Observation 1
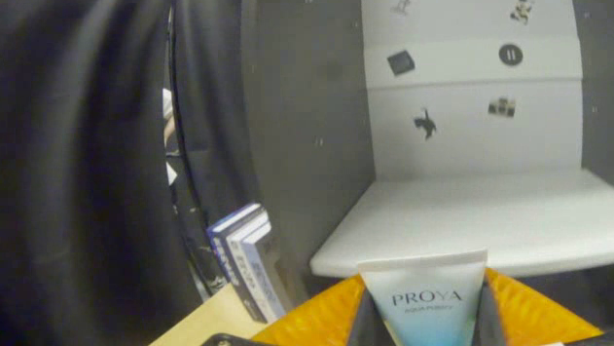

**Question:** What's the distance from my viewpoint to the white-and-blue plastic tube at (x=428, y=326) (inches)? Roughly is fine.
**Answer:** 4 inches

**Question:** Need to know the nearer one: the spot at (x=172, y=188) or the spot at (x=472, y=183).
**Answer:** The spot at (x=472, y=183)

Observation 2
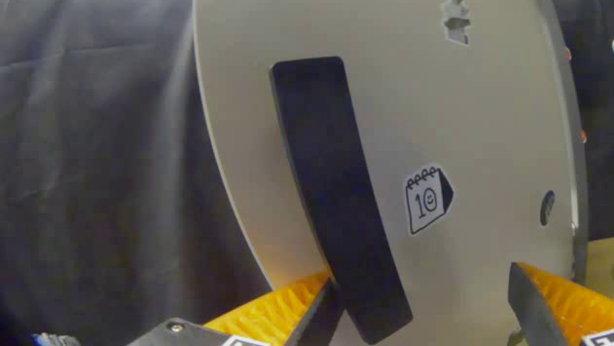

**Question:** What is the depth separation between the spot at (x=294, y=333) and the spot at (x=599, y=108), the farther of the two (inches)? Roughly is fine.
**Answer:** 15 inches

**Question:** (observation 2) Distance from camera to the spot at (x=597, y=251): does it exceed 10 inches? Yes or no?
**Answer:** Yes

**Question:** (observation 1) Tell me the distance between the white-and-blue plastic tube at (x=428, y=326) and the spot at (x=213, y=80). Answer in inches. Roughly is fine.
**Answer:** 29 inches

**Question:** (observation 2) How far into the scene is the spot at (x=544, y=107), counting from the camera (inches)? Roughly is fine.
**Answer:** 10 inches

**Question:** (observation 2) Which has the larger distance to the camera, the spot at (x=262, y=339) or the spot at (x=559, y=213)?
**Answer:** The spot at (x=559, y=213)

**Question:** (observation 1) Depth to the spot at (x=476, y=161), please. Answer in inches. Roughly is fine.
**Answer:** 17 inches

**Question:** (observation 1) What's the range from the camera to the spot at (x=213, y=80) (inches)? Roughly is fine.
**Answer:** 29 inches

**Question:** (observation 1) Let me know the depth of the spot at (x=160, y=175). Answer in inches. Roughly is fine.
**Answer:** 33 inches

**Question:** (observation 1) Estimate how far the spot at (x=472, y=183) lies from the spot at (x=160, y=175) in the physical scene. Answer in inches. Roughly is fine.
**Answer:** 31 inches

